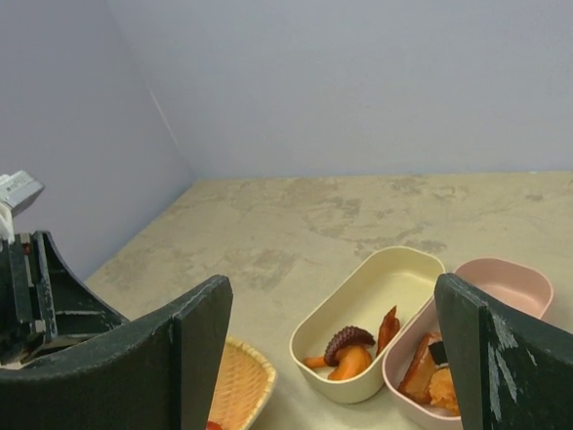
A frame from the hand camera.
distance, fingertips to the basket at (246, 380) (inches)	12.2
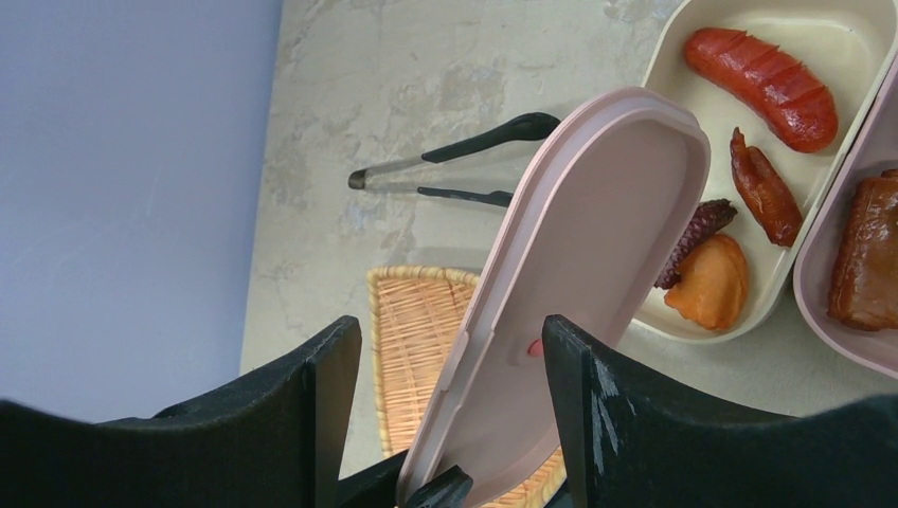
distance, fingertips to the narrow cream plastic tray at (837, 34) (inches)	10.0
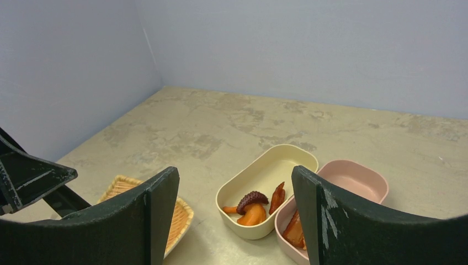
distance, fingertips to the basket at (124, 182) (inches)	15.1
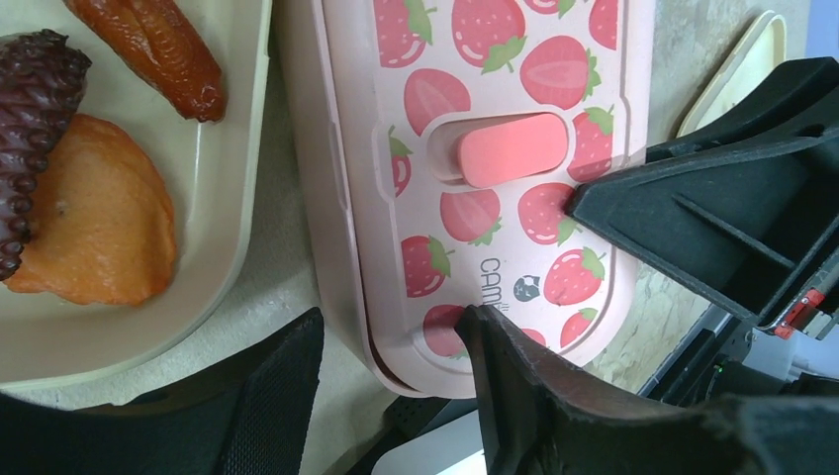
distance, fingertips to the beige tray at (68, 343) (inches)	3.6
